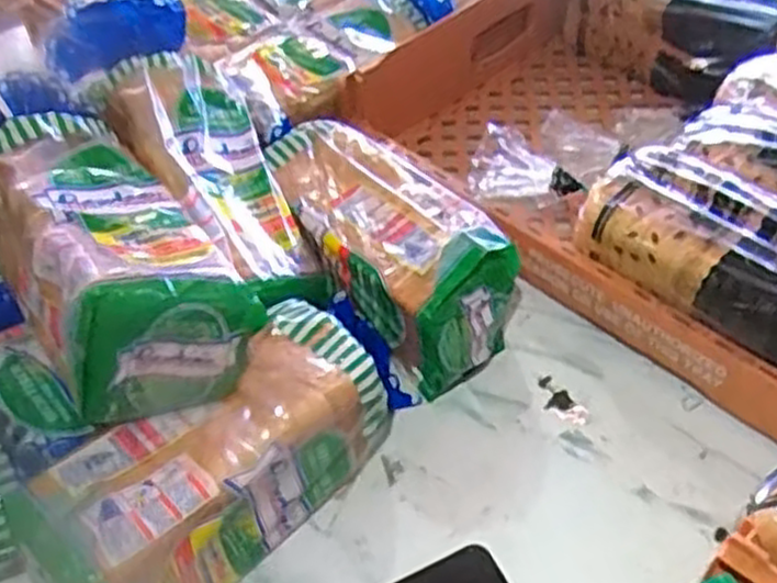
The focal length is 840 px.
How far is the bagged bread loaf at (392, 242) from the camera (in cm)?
76.5
